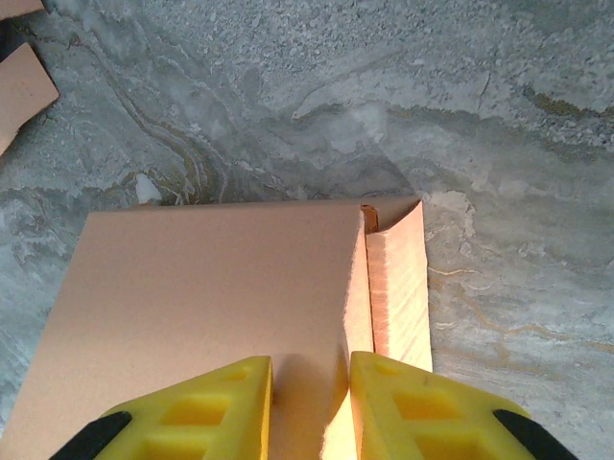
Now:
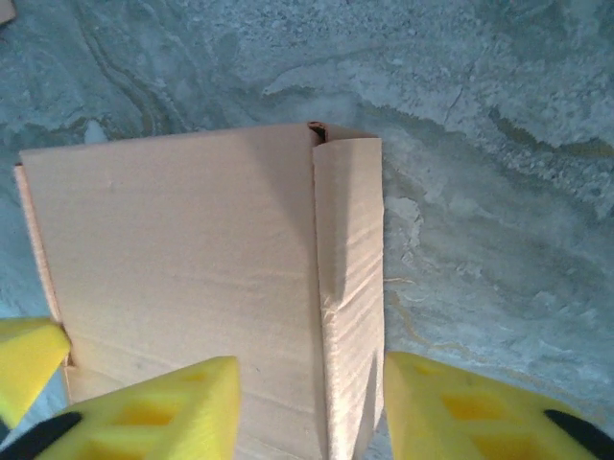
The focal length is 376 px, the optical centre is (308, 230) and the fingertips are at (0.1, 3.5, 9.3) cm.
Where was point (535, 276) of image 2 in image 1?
[604, 245]
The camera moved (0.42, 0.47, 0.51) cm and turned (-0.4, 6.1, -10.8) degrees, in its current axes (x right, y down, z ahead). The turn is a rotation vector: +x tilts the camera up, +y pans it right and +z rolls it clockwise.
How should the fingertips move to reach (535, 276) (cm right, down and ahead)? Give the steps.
In image 1: (604, 245)
Lens distortion: small, but the point shifts too little to triangulate reliably
Estimated depth ≈ 11.3 cm
Right of the camera = (x - centre x) * depth / focal length = (535 - 308) * 11.3 / 376 = 6.8 cm
Down from the camera = (y - centre y) * depth / focal length = (276 - 230) * 11.3 / 376 = 1.4 cm
From the fingertips = (right, down, depth) - fingertips = (6.8, 1.4, 11.3) - (0.1, 3.5, 9.3) = (6.7, -2.1, 2.0) cm
Would closing now pinch that exact spot? no
